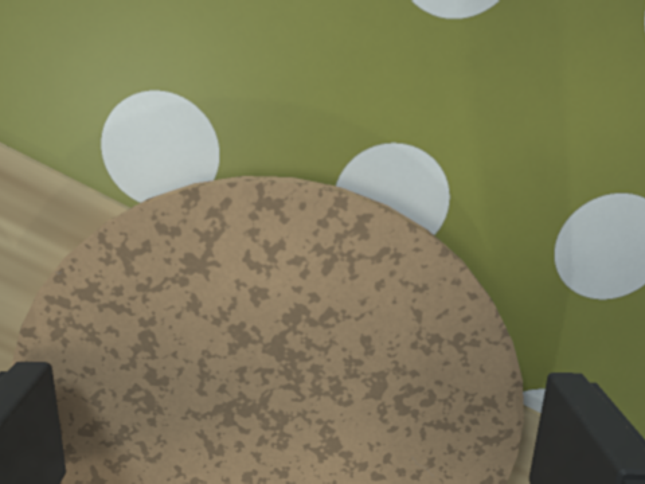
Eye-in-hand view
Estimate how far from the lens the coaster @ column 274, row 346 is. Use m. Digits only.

0.106

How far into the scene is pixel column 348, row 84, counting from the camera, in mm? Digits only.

95

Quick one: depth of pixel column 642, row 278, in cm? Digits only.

10.7

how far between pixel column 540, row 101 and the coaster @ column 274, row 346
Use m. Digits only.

0.063

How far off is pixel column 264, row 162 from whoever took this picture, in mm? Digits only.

100

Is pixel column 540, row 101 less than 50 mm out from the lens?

No.

